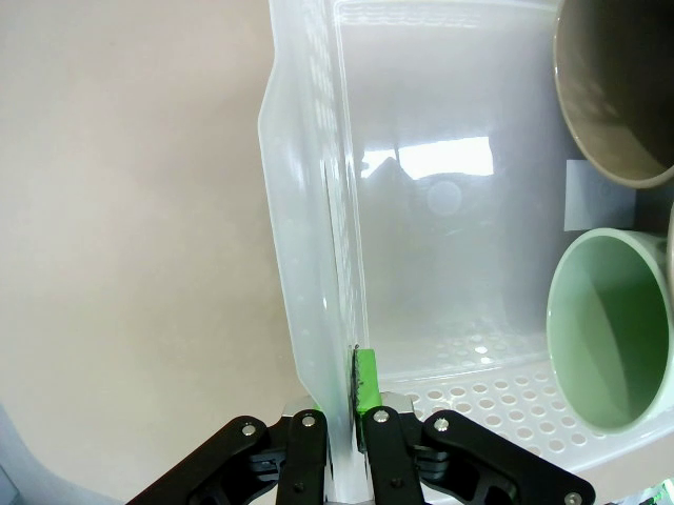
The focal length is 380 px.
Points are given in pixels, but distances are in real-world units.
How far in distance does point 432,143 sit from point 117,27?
18.3cm

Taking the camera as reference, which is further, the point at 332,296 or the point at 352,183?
the point at 352,183

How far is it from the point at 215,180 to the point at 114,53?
9.8 centimetres

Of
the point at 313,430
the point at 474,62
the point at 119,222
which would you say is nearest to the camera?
the point at 313,430

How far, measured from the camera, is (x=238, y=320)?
20.9 centimetres

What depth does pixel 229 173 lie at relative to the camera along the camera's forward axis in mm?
182

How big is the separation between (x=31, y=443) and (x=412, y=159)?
48.9 centimetres

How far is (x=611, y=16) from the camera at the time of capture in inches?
5.14

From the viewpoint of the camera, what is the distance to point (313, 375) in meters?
0.097

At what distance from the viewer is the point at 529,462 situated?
0.074m

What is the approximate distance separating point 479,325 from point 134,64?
241 millimetres

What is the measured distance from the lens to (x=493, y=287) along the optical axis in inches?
7.79

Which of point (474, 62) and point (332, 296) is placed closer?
point (332, 296)

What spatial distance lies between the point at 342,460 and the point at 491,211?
0.140 meters

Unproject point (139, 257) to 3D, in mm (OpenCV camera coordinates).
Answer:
(-115, -1, 203)

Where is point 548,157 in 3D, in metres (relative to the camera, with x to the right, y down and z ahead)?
(0.110, -0.052, 0.172)

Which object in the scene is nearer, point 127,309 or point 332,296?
point 332,296

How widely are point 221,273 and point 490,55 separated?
0.589 feet

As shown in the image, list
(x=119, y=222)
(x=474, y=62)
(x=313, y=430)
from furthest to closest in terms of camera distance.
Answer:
(x=119, y=222)
(x=474, y=62)
(x=313, y=430)

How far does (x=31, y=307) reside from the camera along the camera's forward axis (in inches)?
9.03

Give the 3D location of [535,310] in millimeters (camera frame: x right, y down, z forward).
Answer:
(117, 31, 202)

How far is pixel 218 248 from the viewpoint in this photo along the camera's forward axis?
0.644 feet

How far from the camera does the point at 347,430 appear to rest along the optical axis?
0.342 feet
